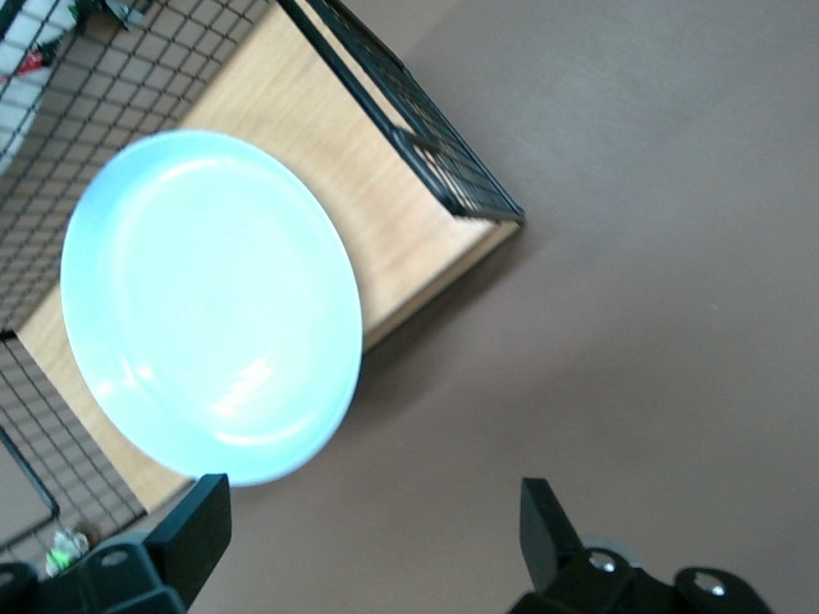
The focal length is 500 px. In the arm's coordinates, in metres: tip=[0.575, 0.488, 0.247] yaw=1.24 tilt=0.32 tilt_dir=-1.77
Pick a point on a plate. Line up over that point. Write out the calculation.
Plate: at (211, 307)
Spot straight below the gripper: (493, 334)
Error right in the picture: about -0.151 m
Error up in the picture: about 0.039 m
Picture right, in the arm's axes = (cos(yaw), sin(yaw)) = (cos(1.24), sin(1.24)) = (0.325, 0.946)
Picture up, in the arm's axes = (-sin(yaw), cos(yaw)) = (-0.946, 0.325)
Move = error right * picture right + error up * picture up = -0.151 * (0.325, 0.946) + 0.039 * (-0.946, 0.325) = (-0.086, -0.130) m
Target = tip + move = (0.575, 0.488) + (-0.086, -0.130) = (0.489, 0.358) m
Distance to move = sqrt((-0.086)^2 + (-0.130)^2) = 0.156 m
Lined up before moving (within 0.02 m)? 0.156 >= 0.02, so no
